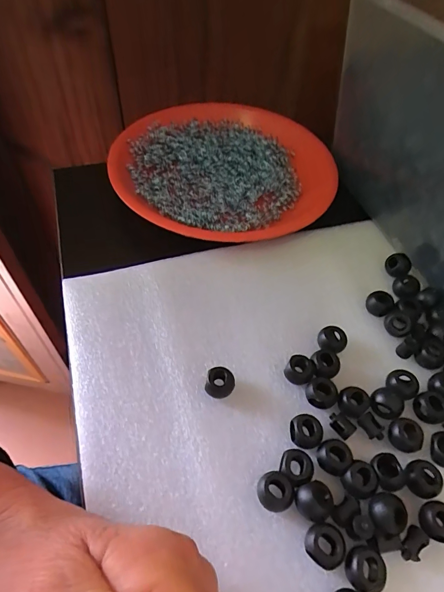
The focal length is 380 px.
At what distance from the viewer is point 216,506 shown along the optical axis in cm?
18.8

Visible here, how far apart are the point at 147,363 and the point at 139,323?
3.0 cm

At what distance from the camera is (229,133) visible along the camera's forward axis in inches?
14.58

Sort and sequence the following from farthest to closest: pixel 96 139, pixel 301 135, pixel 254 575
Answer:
pixel 96 139, pixel 301 135, pixel 254 575

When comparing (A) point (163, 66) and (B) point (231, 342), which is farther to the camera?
(A) point (163, 66)

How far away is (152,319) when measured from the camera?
249 millimetres

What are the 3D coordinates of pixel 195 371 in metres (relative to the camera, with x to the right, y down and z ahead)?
(-0.016, 0.046, 0.229)

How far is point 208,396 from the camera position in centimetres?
21.9

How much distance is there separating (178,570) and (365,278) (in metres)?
0.221

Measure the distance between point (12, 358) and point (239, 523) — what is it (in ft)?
2.425

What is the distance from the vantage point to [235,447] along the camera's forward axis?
0.205 meters

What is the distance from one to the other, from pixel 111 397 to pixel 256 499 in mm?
95

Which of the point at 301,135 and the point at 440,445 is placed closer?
the point at 440,445

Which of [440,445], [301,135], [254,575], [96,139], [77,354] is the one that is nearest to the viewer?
[254,575]

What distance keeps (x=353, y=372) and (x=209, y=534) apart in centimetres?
12.2

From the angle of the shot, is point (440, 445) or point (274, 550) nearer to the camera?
point (274, 550)

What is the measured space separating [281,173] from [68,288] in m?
0.208

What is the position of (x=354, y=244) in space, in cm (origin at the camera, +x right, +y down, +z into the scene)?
(10.4, -4.1, 29.7)

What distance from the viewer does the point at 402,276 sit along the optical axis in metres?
0.274

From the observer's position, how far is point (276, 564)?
175 millimetres

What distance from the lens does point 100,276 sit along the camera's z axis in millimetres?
273

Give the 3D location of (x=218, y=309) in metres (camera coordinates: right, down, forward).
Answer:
(-0.002, 0.009, 0.254)

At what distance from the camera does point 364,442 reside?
21.0 centimetres
